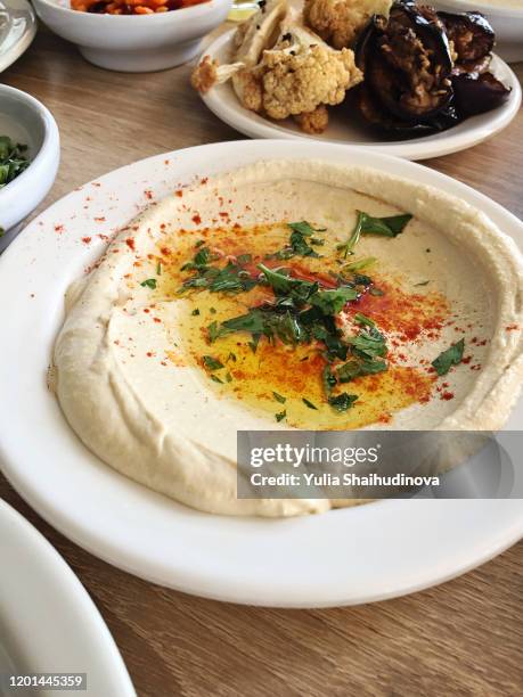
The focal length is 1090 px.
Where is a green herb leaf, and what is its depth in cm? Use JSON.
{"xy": [374, 229], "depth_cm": 43.3}
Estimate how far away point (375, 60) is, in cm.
50.2
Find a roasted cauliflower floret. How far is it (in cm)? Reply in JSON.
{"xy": [304, 73], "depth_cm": 49.5}
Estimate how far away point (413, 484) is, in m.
0.342
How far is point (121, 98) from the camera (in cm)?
56.5
